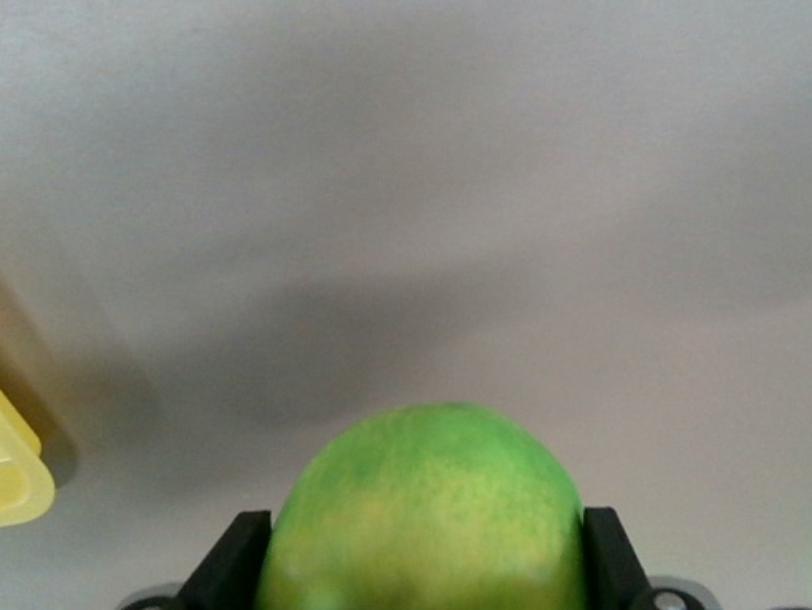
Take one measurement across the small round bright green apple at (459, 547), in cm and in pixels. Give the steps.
Actual size ≈ 6.9 cm
Edges: (269, 547), (580, 547)
Apparent size = 580 - 269 = 311 px
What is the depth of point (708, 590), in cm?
43.7
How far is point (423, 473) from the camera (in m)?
0.139
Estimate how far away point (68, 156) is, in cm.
28.0
